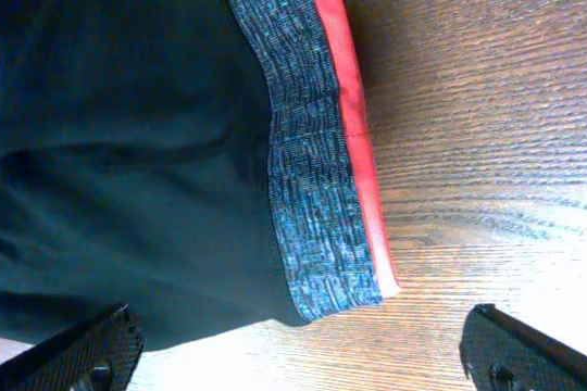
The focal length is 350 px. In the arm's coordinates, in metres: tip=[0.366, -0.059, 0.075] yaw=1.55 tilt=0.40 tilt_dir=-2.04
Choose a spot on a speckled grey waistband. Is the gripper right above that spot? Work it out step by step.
Speckled grey waistband: at (314, 199)
Where the gripper would land: (343, 256)
Gap right in the picture ≈ -0.013 m
Gap up in the picture ≈ 0.021 m
Picture right, in the arm's axes = (cos(yaw), sin(yaw)) = (cos(1.55), sin(1.55)) = (0.021, 1.000)
Picture up, in the arm's axes = (-sin(yaw), cos(yaw)) = (-1.000, 0.021)
Move = gap right × picture right + gap up × picture up = -0.013 × (0.021, 1.000) + 0.021 × (-1.000, 0.021) = (-0.021, -0.013) m
Target = tip + move = (0.366, -0.059) + (-0.021, -0.013) = (0.345, -0.072) m
Length of the move = √((-0.021)² + (-0.013)²) = 0.025 m
Lined up (within 0.02 m)? 0.025 ≥ 0.02, so no
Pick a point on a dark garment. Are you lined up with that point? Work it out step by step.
Dark garment: at (115, 172)
Where the gripper would land: (343, 256)
Gap right in the picture ≈ -0.122 m
Gap up in the picture ≈ 0.022 m
Picture right, in the arm's axes = (cos(yaw), sin(yaw)) = (cos(1.55), sin(1.55)) = (0.021, 1.000)
Picture up, in the arm's axes = (-sin(yaw), cos(yaw)) = (-1.000, 0.021)
Move = gap right × picture right + gap up × picture up = -0.122 × (0.021, 1.000) + 0.022 × (-1.000, 0.021) = (-0.025, -0.122) m
Target = tip + move = (0.366, -0.059) + (-0.025, -0.122) = (0.341, -0.181) m
Length of the move = √((-0.025)² + (-0.122)²) = 0.125 m
Lined up (within 0.02 m)? 0.125 ≥ 0.02, so no
